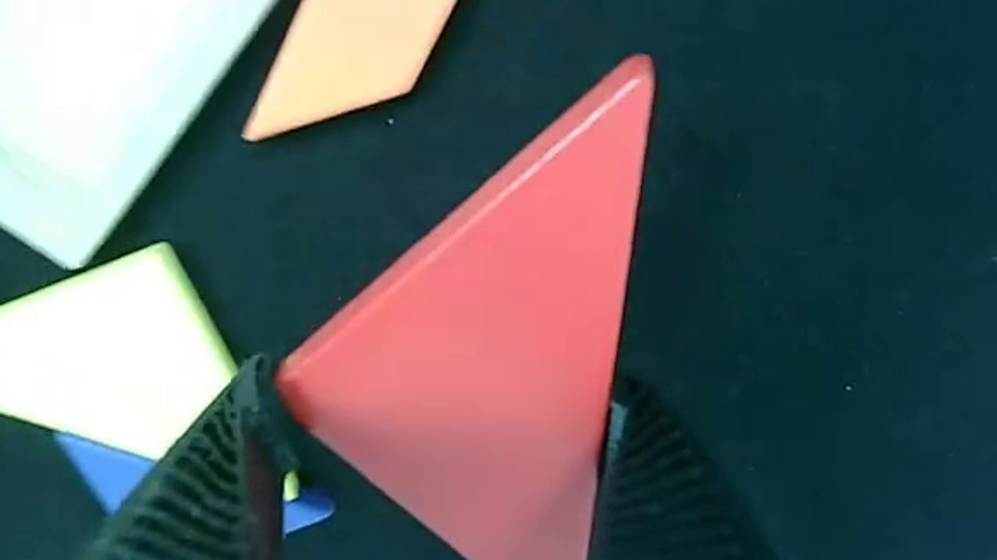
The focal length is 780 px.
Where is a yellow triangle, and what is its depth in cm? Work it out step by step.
Pixel: (112, 355)
Edges: (35, 293), (94, 440)
Span in pixels = √((94 − 35)² + (440 − 293)²) = 158 px
True span ≈ 3.7 cm
Distance = focal length × true span ÷ span in pixels = 780 × 3.7 ÷ 158 = 18.3 cm
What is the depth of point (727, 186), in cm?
18.2
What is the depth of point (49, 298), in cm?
16.7
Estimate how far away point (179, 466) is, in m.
0.103
